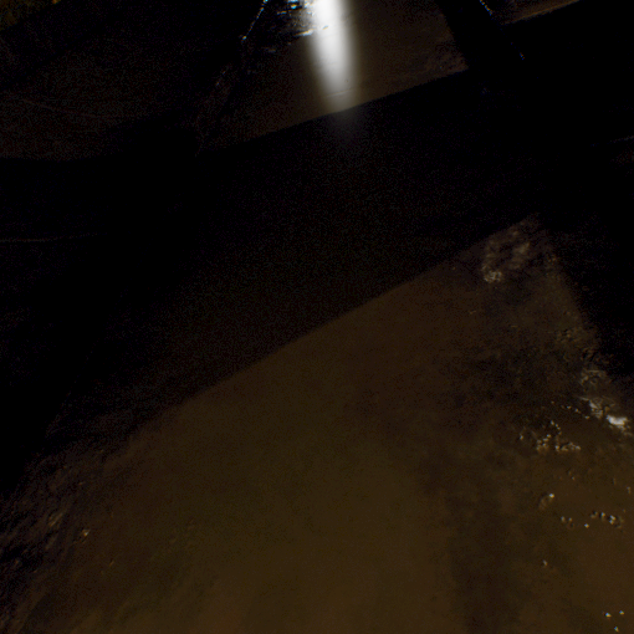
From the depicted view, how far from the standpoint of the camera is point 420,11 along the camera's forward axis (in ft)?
9.60

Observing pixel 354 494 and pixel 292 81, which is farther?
pixel 292 81

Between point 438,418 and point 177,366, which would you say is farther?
point 177,366

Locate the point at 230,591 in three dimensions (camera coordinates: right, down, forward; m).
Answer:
(-0.17, 0.55, 0.79)

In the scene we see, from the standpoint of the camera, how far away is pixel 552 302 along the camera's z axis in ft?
3.45

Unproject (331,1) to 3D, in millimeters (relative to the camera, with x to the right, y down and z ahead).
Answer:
(131, -3056, 3849)

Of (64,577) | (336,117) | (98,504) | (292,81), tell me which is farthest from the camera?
(292,81)

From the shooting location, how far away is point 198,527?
0.89 meters

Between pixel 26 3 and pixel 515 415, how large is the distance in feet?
13.8

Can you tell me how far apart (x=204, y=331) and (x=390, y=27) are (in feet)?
9.11

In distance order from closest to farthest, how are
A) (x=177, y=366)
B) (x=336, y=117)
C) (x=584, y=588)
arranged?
(x=584, y=588)
(x=177, y=366)
(x=336, y=117)

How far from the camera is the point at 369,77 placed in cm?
235

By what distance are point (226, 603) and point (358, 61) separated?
2889 mm

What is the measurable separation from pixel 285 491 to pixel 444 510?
34 centimetres

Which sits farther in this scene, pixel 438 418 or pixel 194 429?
pixel 194 429

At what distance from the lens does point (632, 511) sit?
0.73 meters

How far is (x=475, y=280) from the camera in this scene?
116 centimetres

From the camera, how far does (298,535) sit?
32.7 inches

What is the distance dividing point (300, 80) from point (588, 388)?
100 inches

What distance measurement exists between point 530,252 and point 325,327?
2.08 ft

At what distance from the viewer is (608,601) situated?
662 millimetres

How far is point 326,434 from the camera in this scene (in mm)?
961

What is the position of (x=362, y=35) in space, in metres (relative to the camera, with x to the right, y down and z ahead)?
(0.33, -2.06, 2.91)
